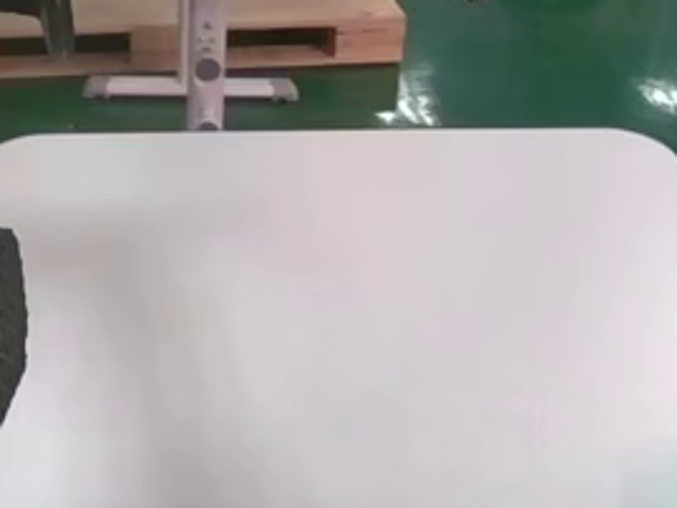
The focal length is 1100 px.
**Question:** What's the camera's distance to the spot at pixel [489, 436]?
[1] 638 millimetres [2] 166 millimetres [3] 325 millimetres [4] 1252 millimetres
**Answer:** 1

**Question:** What's the camera's distance to the spot at pixel [184, 260]?
[1] 1176 millimetres [2] 764 millimetres [3] 1810 millimetres
**Answer:** 2

**Question:** What's the camera's distance to the spot at pixel [408, 99]?
[1] 1679 millimetres [2] 2430 millimetres [3] 3518 millimetres [4] 1160 millimetres
**Answer:** 2

**Question:** What's the camera's distance to the spot at pixel [86, 401]?
[1] 1014 millimetres [2] 655 millimetres [3] 2431 millimetres [4] 1570 millimetres
**Answer:** 2

**Question:** What's the camera's distance to the spot at pixel [298, 272]?
[1] 1092 millimetres [2] 756 millimetres
**Answer:** 2

**Question:** What's the camera's distance to the spot at pixel [497, 335]?
[1] 709 millimetres [2] 1713 millimetres [3] 2661 millimetres [4] 1102 millimetres
**Answer:** 1

**Question:** How far into the scene is the spot at pixel [381, 272], counting from the camera?
[1] 385 millimetres [2] 758 millimetres [3] 1492 millimetres
**Answer:** 2

